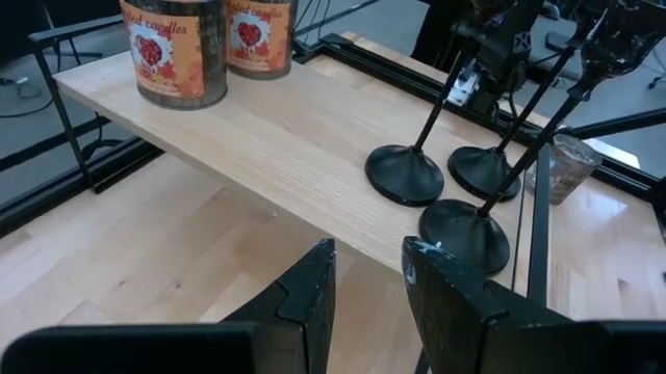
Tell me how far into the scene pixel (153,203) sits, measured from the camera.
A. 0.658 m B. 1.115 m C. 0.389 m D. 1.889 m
C. 0.389 m
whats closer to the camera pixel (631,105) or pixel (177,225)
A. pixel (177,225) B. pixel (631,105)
A. pixel (177,225)
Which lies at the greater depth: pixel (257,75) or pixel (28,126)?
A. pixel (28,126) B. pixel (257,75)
A. pixel (28,126)
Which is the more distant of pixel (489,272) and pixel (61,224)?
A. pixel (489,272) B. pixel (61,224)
B. pixel (61,224)
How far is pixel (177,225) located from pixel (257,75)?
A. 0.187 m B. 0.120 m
A. 0.187 m
